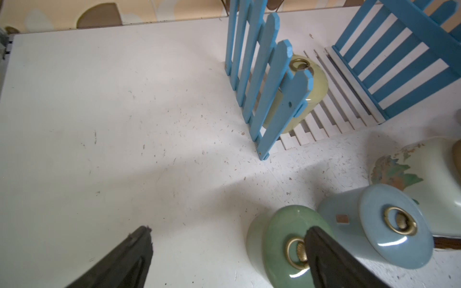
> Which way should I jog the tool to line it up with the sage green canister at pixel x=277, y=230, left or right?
right
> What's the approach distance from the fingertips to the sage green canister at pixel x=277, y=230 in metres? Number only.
0.039
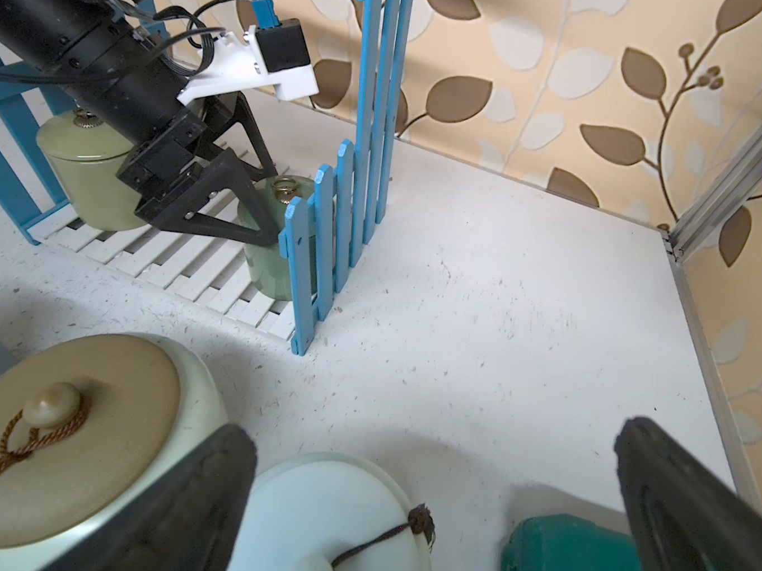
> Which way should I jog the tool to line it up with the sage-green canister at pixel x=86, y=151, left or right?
left
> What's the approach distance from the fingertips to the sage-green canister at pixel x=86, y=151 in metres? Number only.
0.253
